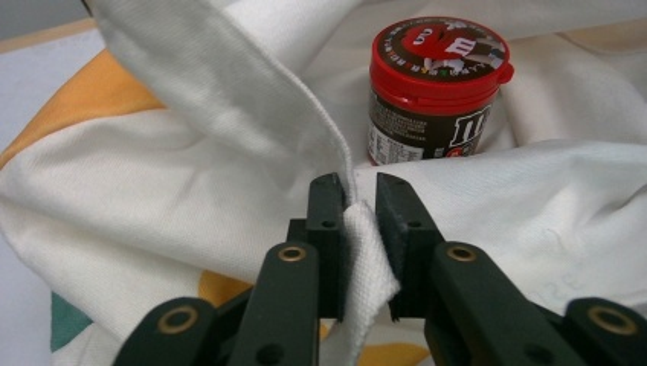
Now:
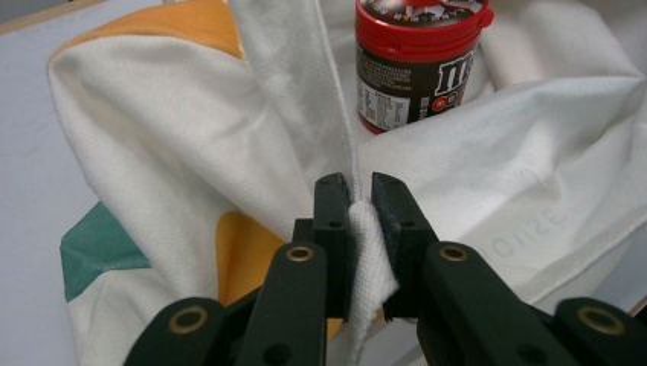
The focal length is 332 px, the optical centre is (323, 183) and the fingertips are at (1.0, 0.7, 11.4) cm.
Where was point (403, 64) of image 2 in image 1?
[419, 116]
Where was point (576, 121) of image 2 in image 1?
[601, 185]
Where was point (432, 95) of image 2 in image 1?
[447, 146]
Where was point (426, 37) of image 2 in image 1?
[444, 90]
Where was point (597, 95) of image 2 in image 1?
[627, 162]
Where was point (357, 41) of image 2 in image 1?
[372, 89]
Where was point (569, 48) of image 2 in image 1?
[600, 110]
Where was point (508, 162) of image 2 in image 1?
[531, 219]
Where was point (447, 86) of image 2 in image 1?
[463, 138]
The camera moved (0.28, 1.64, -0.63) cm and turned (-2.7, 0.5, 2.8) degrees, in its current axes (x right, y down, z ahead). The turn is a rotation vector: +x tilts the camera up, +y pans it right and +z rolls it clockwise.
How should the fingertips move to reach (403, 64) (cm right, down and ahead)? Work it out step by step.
Same point in image 1: (419, 116)
Lens distortion: small
Corrected for the turn = (419, 116) rotated by (2.7, -0.5, -2.8) degrees = (413, 95)
Shift in y = 95 − 64 = 31 px
Pixels from centre = 95 − 183 = -88 px
Depth = (focal length × move down − pixels from centre × move ahead) / shift = (332 × 1.64 − (-88) × (-0.63)) / 31 = (544.48 − 55.44) / 31 = 489.04 / 31 = 15.8 cm
Right of the camera = (x − centre x) × depth / focal length = (403 − 323) × 15.8 / 332 = 3.8 cm
Down from the camera = (y − centre y) × depth / focal length = (64 − 183) × 15.8 / 332 = -5.7 cm
From the fingertips = (right, down, depth) − fingertips = (3.8, -5.7, 15.8) − (1.0, 0.7, 11.4) = (2.8, -6.4, 4.4) cm
Would closing now pinch that exact spot? no
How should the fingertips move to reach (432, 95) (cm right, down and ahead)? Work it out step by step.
Same point in image 1: (447, 146)
Lens distortion: small
Corrected for the turn = (447, 146) rotated by (2.7, -0.5, -2.8) degrees = (442, 124)
Shift in y = 124 − 95 = 29 px
Pixels from centre = 124 − 183 = -59 px
Depth = (focal length × move down − pixels from centre × move ahead) / shift = (332 × 1.64 − (-59) × (-0.63)) / 29 = (544.48 − 37.17) / 29 = 507.31 / 29 = 17.5 cm
Right of the camera = (x − centre x) × depth / focal length = (432 − 323) × 17.5 / 332 = 5.7 cm
Down from the camera = (y − centre y) × depth / focal length = (95 − 183) × 17.5 / 332 = -4.6 cm
From the fingertips = (right, down, depth) − fingertips = (5.7, -4.6, 17.5) − (1.0, 0.7, 11.4) = (4.7, -5.3, 6.1) cm
Would closing now pinch that exact spot? no
